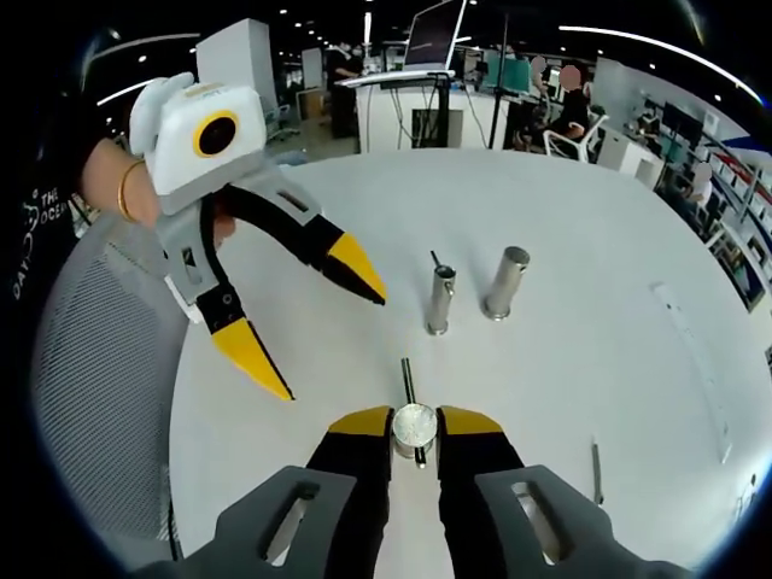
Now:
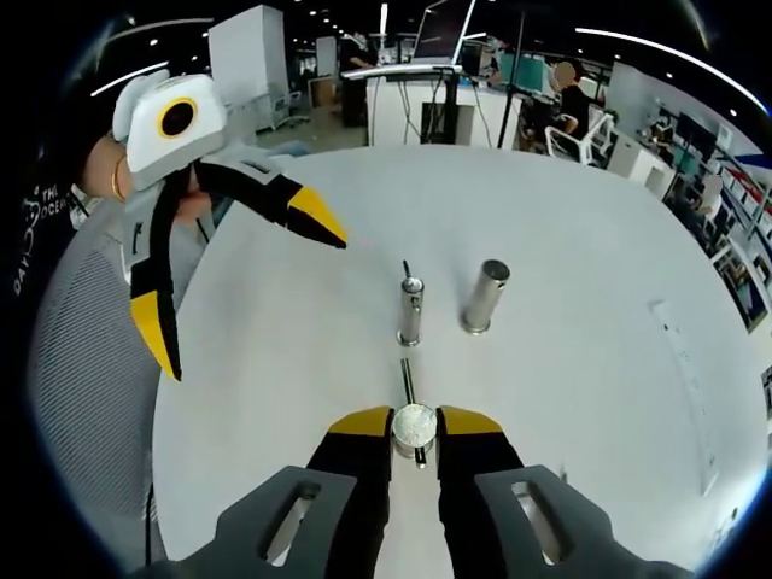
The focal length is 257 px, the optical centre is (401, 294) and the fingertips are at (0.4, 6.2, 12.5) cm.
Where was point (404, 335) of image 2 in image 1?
[431, 324]
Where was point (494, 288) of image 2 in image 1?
[516, 272]
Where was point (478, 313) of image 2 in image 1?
[499, 299]
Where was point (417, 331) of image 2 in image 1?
[446, 318]
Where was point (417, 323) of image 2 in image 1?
[446, 311]
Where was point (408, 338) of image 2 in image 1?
[435, 326]
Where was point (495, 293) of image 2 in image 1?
[516, 278]
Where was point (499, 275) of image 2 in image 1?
[521, 259]
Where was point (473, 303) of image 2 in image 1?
[494, 289]
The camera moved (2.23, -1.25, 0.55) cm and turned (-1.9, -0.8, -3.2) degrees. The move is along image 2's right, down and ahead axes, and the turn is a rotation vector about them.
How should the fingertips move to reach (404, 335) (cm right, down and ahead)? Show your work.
Same point in image 1: (431, 324)
Lens distortion: small
Without the rotation = (431, 324) rotated by (1.9, 0.8, 3.2) degrees = (433, 317)
Shift in x = 433 - 404 = 29 px
Pixels from centre = 433 - 401 = 32 px
Depth = (focal length · move right - pixels from centre · move ahead) / shift = (257 · 2.23 - 32 · 0.55) / 29 = (573.11 - 17.6) / 29 = 555.51 / 29 = 19.2 cm
Right of the camera = (x - centre x) · depth / focal length = (404 - 401) · 19.2 / 257 = 0.2 cm
Down from the camera = (y - centre y) · depth / focal length = (335 - 294) · 19.2 / 257 = 3.1 cm
Offset = (right, down, depth) - fingertips = (0.2, 3.1, 19.2) - (0.4, 6.2, 12.5) = (-0.2, -3.1, 6.7) cm
Between the fingers? no
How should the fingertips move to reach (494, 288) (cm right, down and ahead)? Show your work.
Same point in image 1: (516, 272)
Lens distortion: too large to triangulate
Depth ≈ 16.0 cm
Right of the camera ≈ 6.0 cm
Down from the camera ≈ -0.4 cm
Offset = (right, down, depth) - fingertips = (6.0, -0.4, 16.0) - (0.4, 6.2, 12.5) = (5.6, -6.6, 3.5) cm
Between the fingers? no
